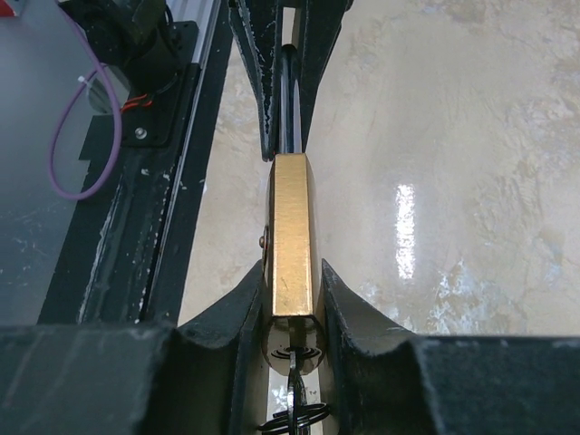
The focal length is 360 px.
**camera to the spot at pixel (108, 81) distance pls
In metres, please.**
Roughly 0.403 metres.

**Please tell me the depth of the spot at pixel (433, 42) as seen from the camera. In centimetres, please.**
Somewhere near 42.3 centimetres.

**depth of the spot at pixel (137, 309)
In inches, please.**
The depth is 14.1 inches.

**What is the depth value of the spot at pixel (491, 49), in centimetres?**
Roughly 40.6 centimetres from the viewpoint.

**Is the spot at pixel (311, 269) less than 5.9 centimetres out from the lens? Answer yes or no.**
no

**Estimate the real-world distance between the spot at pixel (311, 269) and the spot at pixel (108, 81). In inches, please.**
Around 16.7 inches.

